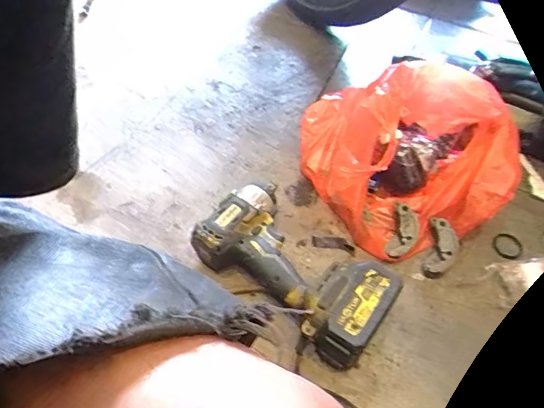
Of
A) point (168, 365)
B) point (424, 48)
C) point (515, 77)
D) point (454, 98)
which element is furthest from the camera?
point (424, 48)

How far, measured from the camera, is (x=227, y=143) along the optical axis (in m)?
0.79

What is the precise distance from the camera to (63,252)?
24.2 cm

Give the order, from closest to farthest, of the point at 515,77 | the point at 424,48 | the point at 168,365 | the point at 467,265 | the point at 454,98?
the point at 168,365 < the point at 467,265 < the point at 454,98 < the point at 515,77 < the point at 424,48

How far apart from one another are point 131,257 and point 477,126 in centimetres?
64.9

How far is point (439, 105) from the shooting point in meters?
0.75

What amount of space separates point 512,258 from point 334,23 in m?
0.56

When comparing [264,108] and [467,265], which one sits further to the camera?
[264,108]

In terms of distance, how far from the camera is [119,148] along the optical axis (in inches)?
30.01

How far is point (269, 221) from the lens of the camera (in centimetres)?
65.3

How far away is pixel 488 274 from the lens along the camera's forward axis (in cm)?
67.5

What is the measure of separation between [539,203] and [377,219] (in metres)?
0.27

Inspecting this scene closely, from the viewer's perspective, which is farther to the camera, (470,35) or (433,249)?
(470,35)

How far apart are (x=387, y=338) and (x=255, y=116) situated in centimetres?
43.3

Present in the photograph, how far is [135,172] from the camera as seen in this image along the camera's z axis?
0.74 metres

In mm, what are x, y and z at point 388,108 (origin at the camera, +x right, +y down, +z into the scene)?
(167, -137, 688)

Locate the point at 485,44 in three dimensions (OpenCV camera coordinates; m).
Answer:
(0.444, -0.332, 0.997)

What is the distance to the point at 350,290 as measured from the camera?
56.1 centimetres

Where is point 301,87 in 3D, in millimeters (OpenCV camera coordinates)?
(54, -217, 889)

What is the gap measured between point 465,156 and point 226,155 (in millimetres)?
373

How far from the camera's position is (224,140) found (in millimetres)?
795

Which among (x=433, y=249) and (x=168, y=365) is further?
(x=433, y=249)

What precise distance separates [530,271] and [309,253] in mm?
316
